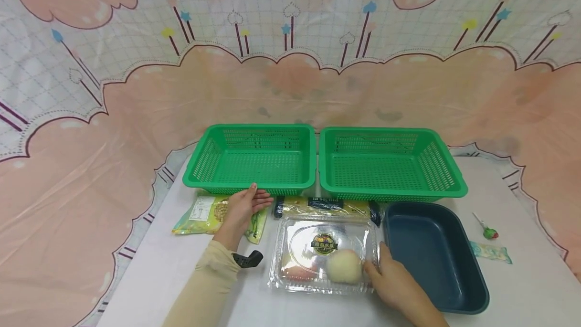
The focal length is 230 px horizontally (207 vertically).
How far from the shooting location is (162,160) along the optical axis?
68.9cm

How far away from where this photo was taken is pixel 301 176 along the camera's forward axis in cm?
70.5

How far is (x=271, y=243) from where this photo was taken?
1.875ft

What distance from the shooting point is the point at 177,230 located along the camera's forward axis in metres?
0.585

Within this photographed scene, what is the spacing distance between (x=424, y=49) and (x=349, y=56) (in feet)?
0.522

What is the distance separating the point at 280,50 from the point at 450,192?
21.64 inches

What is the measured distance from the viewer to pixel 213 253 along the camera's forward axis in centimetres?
44.1

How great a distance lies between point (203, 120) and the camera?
0.706 m

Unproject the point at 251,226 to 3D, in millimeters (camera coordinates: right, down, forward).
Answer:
(-100, 177, 584)

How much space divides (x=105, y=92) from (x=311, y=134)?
0.507 metres

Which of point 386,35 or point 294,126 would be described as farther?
point 294,126

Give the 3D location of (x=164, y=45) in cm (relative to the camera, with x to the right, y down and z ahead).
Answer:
(-26.7, -27.7, 48.3)

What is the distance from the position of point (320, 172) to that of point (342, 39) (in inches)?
13.37

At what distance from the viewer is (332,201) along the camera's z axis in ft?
2.040

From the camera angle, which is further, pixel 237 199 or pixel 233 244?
pixel 237 199

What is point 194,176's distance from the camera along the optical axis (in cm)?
63.2

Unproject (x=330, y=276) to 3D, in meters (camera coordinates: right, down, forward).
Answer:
(0.083, 0.256, 0.474)

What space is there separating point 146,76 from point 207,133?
228mm

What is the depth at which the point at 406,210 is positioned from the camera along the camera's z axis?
1.915 ft

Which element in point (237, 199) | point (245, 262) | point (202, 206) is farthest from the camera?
point (202, 206)

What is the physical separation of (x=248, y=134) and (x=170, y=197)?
1.041 ft

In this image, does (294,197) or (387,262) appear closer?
(387,262)

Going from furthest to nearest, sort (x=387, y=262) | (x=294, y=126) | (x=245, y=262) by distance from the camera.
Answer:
(x=294, y=126)
(x=245, y=262)
(x=387, y=262)
